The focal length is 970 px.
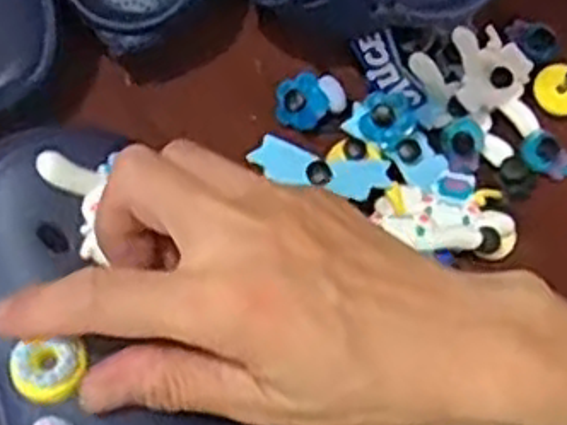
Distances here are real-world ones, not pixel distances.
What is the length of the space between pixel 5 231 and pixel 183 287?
0.08 m

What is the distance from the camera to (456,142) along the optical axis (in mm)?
430

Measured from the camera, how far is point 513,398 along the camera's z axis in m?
0.28

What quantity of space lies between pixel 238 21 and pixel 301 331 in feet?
0.69

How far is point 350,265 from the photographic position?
11.49 inches

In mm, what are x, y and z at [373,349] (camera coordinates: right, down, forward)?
(26, 40, 282)

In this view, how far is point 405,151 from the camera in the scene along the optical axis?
1.408 ft

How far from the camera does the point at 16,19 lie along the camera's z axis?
0.41m

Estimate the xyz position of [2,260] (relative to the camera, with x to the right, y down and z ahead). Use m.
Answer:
(-0.096, 0.016, 0.333)

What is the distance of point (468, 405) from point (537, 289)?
0.04m

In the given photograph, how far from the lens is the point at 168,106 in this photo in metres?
0.45

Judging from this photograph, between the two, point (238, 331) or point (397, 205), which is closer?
point (238, 331)

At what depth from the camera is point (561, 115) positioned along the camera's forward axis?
0.44 meters

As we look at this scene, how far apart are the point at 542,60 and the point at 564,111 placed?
29 millimetres

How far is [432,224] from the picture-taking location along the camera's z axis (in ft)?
1.35

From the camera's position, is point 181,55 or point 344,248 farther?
point 181,55

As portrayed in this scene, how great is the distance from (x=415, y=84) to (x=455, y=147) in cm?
3.4

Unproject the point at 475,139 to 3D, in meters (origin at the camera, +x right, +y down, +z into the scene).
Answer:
(0.086, -0.033, 0.430)

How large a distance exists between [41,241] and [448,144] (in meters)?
0.19

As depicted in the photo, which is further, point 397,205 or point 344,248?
point 397,205

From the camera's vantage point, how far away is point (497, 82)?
433 mm
